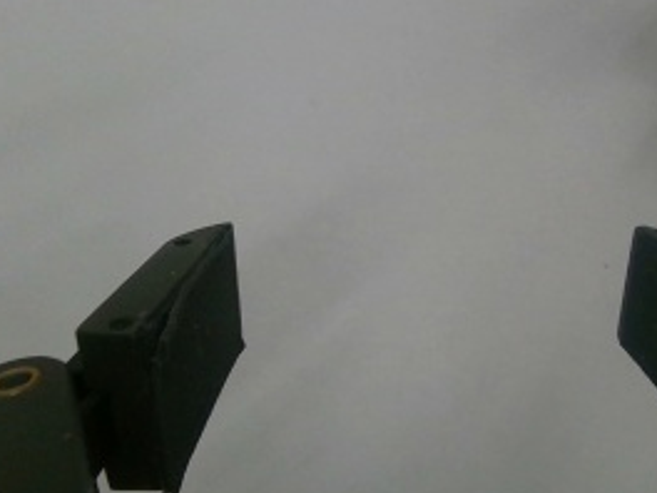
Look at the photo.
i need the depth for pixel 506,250 about 8.4 in
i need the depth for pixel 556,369 about 7.7 in
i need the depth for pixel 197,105 about 8.4 in
